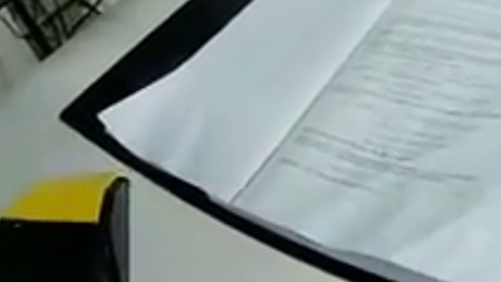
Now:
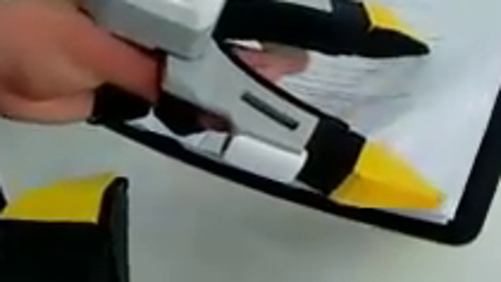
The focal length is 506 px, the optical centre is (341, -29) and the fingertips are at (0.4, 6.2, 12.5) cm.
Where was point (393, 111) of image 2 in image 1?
[452, 190]
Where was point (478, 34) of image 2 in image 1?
out of view
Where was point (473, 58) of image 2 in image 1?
out of view
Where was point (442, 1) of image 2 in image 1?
out of view
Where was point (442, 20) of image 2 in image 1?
out of view
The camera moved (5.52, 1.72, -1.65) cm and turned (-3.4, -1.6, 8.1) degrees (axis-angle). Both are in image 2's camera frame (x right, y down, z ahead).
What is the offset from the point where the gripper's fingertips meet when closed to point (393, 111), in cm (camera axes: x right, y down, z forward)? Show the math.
Match in image 1: (452, 190)
Lens distortion: too large to triangulate
Depth ≈ 27.2 cm
Right of the camera ≈ 2.9 cm
Down from the camera ≈ 7.7 cm
Offset = (right, down, depth) − fingertips = (2.9, 7.7, 27.2) − (0.4, 6.2, 12.5) = (2.5, 1.5, 14.7) cm
If I closed now, would that point be between the fingertips? no
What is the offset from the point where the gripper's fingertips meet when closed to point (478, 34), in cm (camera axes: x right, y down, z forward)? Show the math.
Match in image 1: out of view, so can't triangulate
Depth ≈ 29.3 cm
Right of the camera ≈ 8.2 cm
Down from the camera ≈ 3.8 cm
Offset = (right, down, depth) − fingertips = (8.2, 3.8, 29.3) − (0.4, 6.2, 12.5) = (7.8, -2.4, 16.8) cm
If I closed now, would that point be between the fingertips? no
